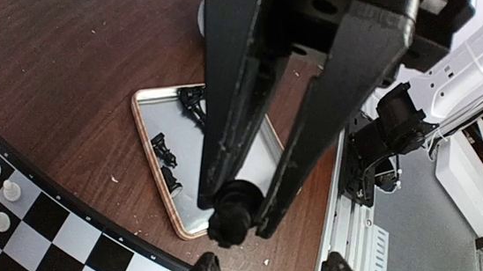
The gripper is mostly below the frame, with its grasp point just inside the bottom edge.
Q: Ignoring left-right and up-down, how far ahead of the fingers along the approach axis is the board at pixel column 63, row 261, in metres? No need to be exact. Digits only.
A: 0.05
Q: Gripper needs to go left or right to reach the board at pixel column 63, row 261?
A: left
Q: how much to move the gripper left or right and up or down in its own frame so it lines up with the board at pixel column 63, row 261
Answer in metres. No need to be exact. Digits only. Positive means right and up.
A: (-0.16, -0.09)
